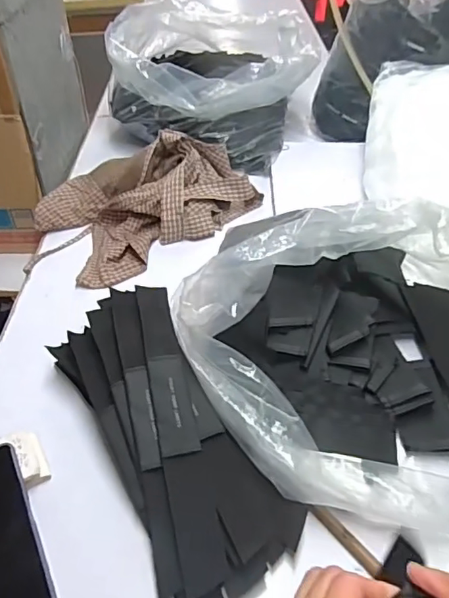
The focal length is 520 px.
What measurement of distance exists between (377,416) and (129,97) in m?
0.742

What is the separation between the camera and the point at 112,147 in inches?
42.66

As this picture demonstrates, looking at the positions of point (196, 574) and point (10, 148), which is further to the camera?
point (10, 148)

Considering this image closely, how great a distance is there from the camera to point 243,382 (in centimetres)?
55.3

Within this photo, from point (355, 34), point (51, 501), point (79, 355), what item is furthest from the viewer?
point (355, 34)

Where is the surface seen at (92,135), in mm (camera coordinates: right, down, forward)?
(-296, -367, 1109)

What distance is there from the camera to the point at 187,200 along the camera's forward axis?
32.96 inches

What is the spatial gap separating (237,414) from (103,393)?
145 mm

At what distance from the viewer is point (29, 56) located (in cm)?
77.7

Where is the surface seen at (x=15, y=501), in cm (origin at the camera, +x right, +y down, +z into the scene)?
(-20.2, 19.5, 48.8)

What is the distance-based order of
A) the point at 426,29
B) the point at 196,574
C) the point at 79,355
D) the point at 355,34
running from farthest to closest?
the point at 355,34, the point at 426,29, the point at 79,355, the point at 196,574

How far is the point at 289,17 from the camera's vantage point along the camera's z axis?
1084mm

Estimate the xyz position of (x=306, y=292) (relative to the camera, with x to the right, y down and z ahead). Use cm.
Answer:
(9.3, -1.0, 63.6)

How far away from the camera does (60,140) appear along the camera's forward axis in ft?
3.135

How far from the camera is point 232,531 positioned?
463 millimetres

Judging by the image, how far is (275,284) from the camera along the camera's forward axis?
25.49 inches

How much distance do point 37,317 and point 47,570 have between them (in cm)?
33.7

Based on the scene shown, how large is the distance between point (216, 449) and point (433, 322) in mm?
329

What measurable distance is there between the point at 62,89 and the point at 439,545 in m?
0.922

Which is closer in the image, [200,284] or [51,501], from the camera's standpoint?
[51,501]

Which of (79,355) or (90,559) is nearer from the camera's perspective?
(90,559)

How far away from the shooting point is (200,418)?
0.523m

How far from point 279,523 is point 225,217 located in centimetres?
51.6
